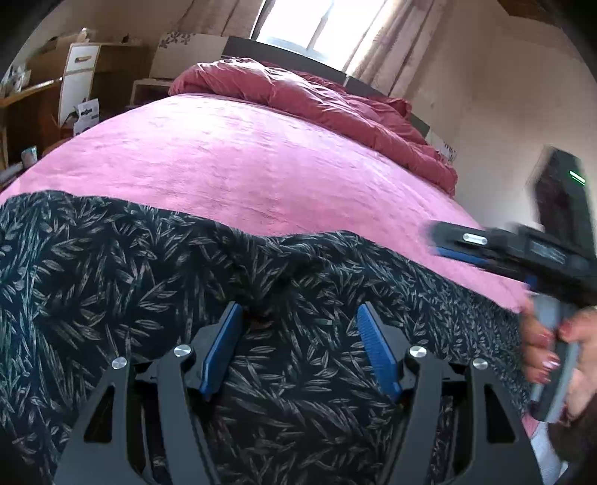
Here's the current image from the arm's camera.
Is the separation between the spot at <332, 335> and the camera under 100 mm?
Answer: No.
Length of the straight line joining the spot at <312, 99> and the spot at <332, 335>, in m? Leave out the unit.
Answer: 0.963
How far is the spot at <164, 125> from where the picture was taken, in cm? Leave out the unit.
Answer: 30.1
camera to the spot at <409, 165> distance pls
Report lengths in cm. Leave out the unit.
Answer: 102.3
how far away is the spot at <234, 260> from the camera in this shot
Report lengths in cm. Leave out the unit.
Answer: 14.9
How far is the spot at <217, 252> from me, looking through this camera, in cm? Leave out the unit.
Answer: 14.5
